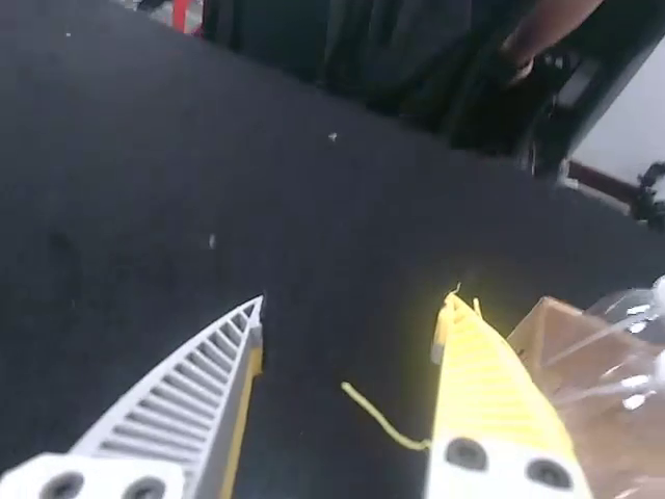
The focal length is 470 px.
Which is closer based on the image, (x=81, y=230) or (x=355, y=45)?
(x=81, y=230)

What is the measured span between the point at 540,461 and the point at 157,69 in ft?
1.455

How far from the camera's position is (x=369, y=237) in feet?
1.085

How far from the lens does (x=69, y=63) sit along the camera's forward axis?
0.412 m

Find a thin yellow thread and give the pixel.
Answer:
(379,417)

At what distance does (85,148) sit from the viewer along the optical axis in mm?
341

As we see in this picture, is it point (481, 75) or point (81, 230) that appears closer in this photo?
point (81, 230)

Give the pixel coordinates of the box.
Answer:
(582,406)

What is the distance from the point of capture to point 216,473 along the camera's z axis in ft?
0.279

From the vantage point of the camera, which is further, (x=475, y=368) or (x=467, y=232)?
(x=467, y=232)

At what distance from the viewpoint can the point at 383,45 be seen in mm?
552

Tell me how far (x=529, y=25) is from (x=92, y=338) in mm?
535

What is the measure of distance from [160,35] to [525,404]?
48.5cm

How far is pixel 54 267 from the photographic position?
0.872 feet

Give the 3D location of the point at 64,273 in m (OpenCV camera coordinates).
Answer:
(-0.142, 0.017, 0.264)

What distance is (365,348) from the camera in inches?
10.73

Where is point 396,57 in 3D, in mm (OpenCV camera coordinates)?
(89, -218, 558)

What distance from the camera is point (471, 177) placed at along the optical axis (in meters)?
0.403

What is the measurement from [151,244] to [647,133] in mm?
1625
